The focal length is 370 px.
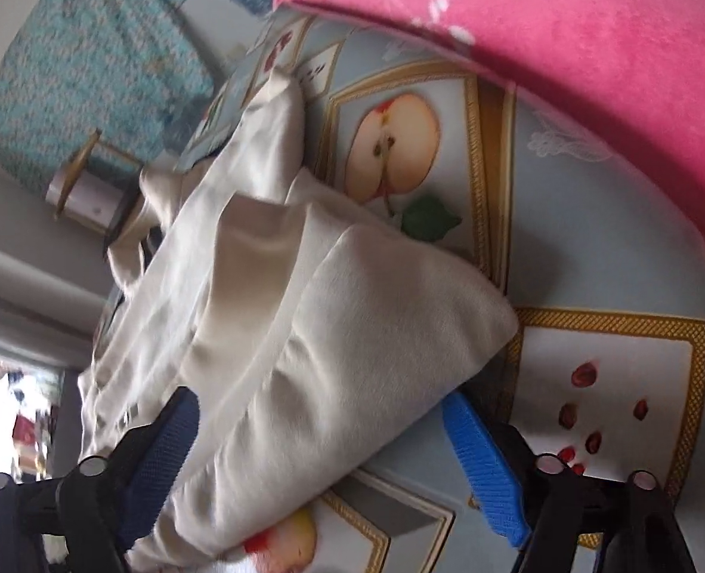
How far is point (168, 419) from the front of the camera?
0.283ft

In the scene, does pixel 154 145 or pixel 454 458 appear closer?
pixel 454 458

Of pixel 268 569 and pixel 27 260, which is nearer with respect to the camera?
pixel 268 569

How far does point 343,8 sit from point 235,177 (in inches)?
9.86

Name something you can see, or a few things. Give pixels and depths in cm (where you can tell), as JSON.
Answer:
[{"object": "pink patterned blanket", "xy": [612, 24]}, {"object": "table", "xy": [612, 382], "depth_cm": 7.8}]

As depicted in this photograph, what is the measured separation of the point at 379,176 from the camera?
6.62 inches

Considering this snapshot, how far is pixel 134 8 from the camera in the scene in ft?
3.705

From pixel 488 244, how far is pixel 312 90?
0.198 metres

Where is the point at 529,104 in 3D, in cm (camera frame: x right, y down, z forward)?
(7.4, -7.5, 12.6)

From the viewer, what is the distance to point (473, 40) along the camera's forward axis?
0.177 m

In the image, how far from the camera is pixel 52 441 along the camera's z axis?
1017mm

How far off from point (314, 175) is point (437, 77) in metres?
0.091

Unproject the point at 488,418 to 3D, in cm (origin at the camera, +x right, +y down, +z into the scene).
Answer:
(3.7, 3.5, 9.0)

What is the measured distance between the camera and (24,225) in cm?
127.3

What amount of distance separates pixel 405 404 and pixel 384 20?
1.011 ft

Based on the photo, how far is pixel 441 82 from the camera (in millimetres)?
158

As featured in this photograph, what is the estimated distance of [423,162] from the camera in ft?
0.492

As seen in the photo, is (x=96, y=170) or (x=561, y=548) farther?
(x=96, y=170)
